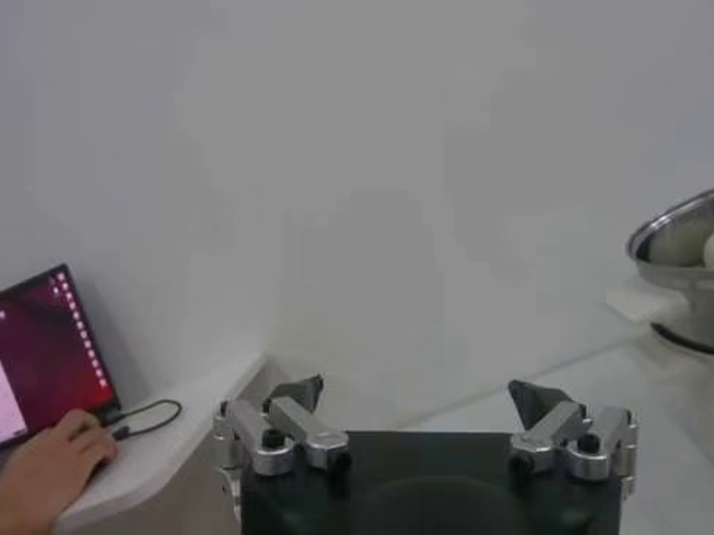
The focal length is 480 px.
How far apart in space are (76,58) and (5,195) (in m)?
0.248

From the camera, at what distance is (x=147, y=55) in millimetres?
737

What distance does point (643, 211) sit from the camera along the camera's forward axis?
26.55 inches

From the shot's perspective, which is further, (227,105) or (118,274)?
(118,274)

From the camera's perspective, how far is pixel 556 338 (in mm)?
725

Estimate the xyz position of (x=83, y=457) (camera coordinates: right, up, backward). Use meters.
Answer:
(-0.284, -0.198, -0.519)

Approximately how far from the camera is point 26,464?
0.492m

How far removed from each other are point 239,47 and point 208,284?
36.0 centimetres

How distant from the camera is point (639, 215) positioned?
67.7 centimetres

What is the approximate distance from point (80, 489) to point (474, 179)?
608 millimetres

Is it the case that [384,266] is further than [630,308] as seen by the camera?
Yes

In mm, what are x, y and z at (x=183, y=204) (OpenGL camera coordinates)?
(-266, 98, -770)

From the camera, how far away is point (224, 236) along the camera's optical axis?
0.770 meters

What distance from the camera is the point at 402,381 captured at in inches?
30.33

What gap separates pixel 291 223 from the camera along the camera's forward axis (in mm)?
751

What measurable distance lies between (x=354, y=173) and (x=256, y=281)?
229 millimetres

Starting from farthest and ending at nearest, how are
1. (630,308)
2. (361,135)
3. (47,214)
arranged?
(47,214), (361,135), (630,308)

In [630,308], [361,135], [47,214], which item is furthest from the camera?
[47,214]

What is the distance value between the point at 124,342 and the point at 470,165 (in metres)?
0.629

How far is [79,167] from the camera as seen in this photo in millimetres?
783

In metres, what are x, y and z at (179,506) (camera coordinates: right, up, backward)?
(-0.310, -0.420, -0.860)

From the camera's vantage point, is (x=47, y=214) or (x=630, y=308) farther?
(x=47, y=214)

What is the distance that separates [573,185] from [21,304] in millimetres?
878
